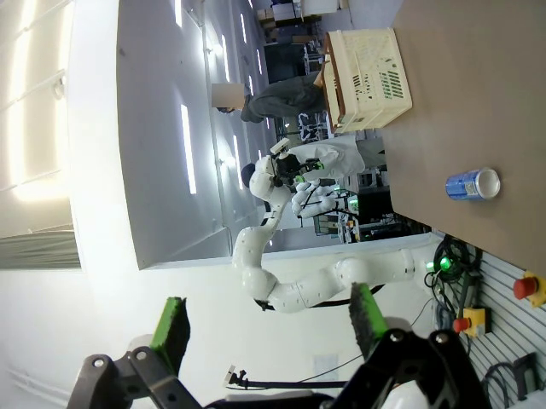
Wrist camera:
Can you tell me whether the point at (123, 262) or the basket at (368, 77) is closer to the camera?
The basket at (368, 77).
Of the can at (471, 182) and the point at (390, 45), which has the smaller depth?
The can at (471, 182).
Check whether the point at (152, 374) lies at a greater depth than the point at (473, 340).
No.
Give me the range from the camera to the point at (57, 159).
109.6 inches.
